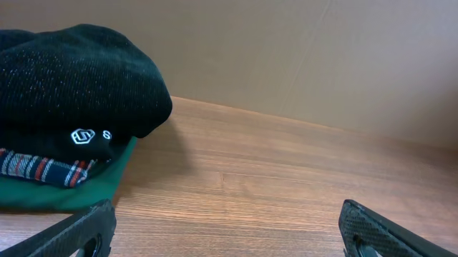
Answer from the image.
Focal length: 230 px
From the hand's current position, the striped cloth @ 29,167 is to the left.
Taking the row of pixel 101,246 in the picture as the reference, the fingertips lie above it.
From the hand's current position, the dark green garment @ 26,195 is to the left.
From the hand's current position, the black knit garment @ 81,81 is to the left.
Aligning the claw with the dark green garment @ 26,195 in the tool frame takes 21.5cm left and 9.9cm down.
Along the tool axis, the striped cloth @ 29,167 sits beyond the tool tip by 12.8cm.
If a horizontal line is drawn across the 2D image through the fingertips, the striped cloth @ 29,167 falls above it.
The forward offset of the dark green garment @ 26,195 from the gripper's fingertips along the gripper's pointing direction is 11.6cm.
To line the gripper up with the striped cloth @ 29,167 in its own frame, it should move 20.9cm left and 7.0cm down.
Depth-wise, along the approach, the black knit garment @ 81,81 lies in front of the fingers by 17.4cm.
